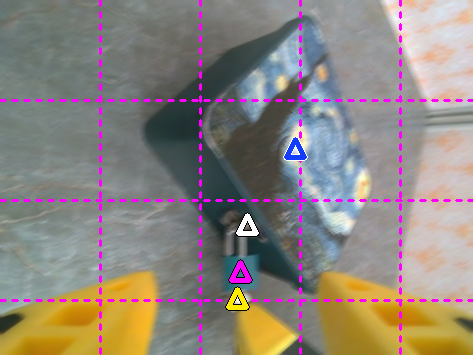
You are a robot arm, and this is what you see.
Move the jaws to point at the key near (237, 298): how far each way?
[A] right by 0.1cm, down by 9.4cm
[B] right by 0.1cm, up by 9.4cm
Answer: [A]
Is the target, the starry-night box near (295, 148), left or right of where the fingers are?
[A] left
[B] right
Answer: [B]
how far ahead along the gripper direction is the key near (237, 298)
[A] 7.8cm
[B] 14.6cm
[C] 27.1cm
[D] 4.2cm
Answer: [A]
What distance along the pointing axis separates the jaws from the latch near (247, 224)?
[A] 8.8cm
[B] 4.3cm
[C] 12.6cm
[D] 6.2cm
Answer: [A]
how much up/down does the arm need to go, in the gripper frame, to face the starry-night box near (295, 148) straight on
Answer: up by 0.6cm
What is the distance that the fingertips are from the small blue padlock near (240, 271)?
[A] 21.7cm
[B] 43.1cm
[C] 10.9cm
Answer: [C]
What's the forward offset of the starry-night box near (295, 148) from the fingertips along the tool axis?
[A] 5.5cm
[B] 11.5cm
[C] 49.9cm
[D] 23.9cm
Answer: [B]
